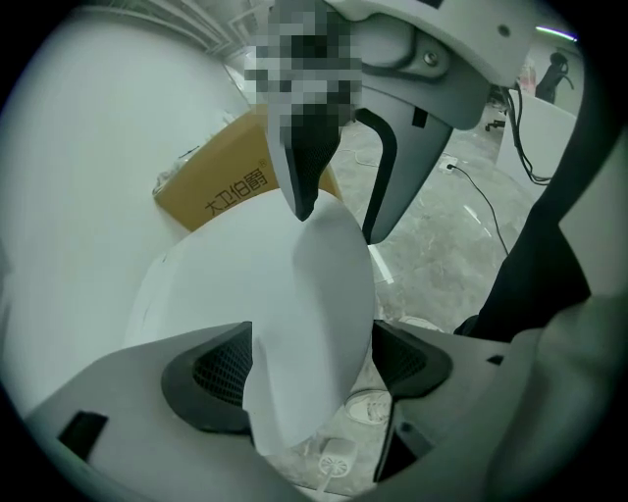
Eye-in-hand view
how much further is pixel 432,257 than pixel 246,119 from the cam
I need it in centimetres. About 14.0 centimeters further away.
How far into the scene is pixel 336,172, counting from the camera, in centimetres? About 110.2 centimeters from the camera.
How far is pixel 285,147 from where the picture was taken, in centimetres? The camera is 8.9 centimeters from pixel 285,147.
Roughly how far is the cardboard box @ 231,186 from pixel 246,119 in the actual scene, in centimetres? Roughly 27.4 centimeters in a straight line.
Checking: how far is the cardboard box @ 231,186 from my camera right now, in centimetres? 54.8 centimeters from the camera.
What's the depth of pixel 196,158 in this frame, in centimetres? Looks like 43.3 centimeters.
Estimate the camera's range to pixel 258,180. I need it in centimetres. It's 55.2 centimeters away.
